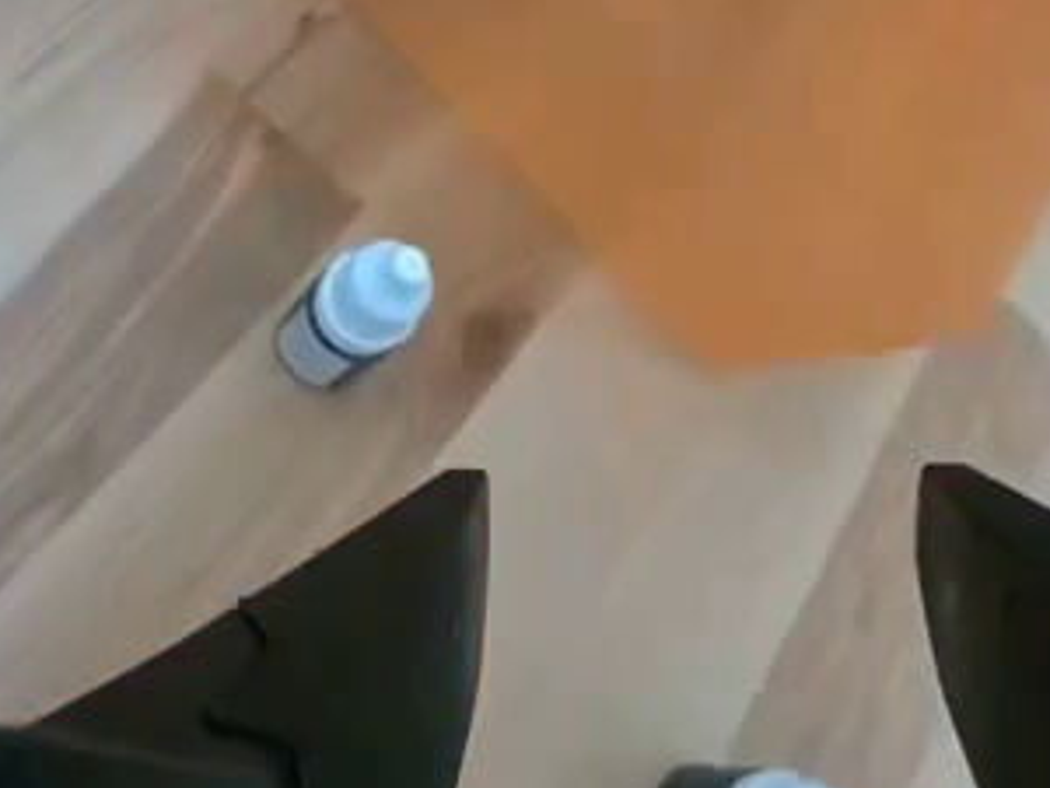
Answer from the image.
<question>Is the width of the bottle at [358, 313] under 2 inches?</question>
<answer>yes</answer>
<question>Which horizontal direction should the bottle at [358, 313] be moved so that it is in the centre of the image, not off to one side?</question>
<answer>right</answer>
